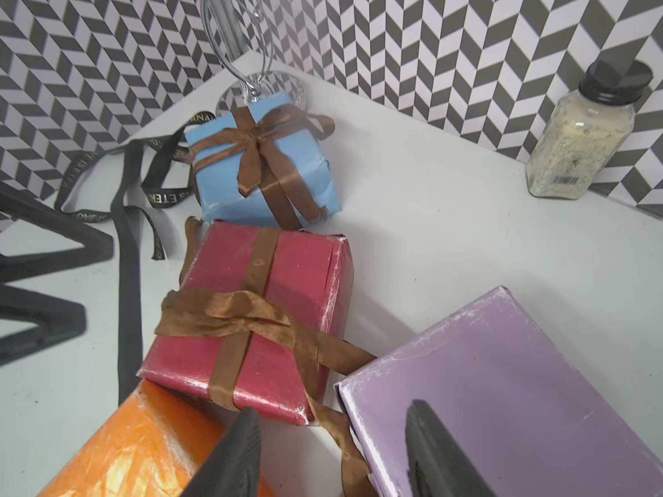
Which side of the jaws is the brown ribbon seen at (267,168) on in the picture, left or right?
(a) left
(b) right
(a)
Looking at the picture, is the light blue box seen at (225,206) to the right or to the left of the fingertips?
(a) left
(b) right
(a)
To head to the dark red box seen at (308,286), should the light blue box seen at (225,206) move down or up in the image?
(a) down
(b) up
(a)
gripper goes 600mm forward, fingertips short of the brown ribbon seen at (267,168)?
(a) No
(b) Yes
(a)
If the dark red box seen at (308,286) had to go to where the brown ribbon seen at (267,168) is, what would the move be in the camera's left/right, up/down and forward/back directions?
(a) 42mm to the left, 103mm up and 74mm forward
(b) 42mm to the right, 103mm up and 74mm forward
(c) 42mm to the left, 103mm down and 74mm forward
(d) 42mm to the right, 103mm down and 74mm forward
(a)
